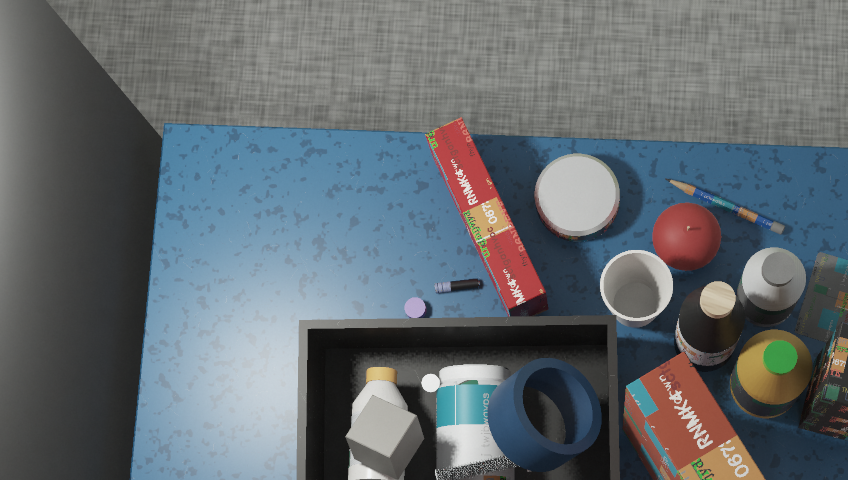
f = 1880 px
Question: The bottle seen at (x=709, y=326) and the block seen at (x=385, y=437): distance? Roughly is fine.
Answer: 1 foot

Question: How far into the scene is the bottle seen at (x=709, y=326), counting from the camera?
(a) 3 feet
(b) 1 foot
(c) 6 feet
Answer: c

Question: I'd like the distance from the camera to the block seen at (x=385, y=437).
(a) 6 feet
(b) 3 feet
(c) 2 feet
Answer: a

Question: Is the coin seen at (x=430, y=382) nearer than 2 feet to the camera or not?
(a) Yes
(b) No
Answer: b

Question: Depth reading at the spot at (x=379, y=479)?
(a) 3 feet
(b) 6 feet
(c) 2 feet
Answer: b

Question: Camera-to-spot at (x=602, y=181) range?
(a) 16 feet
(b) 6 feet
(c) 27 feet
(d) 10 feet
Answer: b

